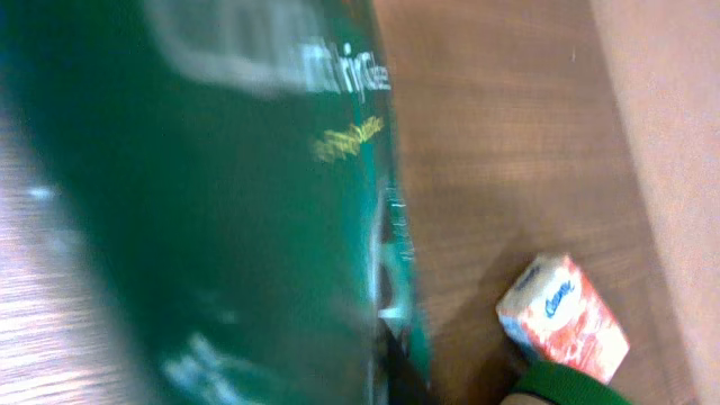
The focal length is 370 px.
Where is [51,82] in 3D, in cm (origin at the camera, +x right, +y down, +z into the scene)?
(-12.5, -4.8, 14.8)

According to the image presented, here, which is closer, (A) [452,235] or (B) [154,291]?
(B) [154,291]

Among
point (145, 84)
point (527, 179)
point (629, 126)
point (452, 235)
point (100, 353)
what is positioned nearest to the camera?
point (100, 353)

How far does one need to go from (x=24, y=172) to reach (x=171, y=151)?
5.2cm

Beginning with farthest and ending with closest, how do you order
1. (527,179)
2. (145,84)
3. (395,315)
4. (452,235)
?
(527,179) → (452,235) → (395,315) → (145,84)

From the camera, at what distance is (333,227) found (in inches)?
7.05

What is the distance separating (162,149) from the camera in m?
0.163

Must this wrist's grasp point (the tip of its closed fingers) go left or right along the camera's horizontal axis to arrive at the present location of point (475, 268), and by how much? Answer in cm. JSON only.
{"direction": "right", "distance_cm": 7.1}

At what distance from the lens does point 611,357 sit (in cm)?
21.6

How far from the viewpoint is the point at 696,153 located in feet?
1.170

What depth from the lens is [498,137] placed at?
0.803 feet

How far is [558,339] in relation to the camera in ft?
0.669

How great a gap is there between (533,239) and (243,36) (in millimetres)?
215

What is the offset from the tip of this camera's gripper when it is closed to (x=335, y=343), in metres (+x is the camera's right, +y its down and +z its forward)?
(-0.010, 0.033, 0.078)

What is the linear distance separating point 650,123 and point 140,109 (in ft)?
1.325

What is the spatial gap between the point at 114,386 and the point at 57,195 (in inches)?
3.04

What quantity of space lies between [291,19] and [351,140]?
0.074 metres

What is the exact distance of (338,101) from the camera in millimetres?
198

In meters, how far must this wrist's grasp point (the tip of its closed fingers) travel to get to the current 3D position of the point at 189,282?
0.088

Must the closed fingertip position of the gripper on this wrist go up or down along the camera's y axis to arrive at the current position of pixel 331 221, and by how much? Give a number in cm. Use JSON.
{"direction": "up", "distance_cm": 2.5}

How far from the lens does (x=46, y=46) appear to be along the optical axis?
149 millimetres

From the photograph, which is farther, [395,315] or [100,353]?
[395,315]

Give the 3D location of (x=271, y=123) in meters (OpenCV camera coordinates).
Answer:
(-0.043, -0.039, 0.184)

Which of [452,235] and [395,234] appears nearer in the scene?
[395,234]

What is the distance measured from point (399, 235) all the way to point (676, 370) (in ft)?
0.872

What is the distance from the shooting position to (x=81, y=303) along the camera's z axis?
0.140 m

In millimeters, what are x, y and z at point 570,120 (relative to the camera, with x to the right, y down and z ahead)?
(166, -62, 280)
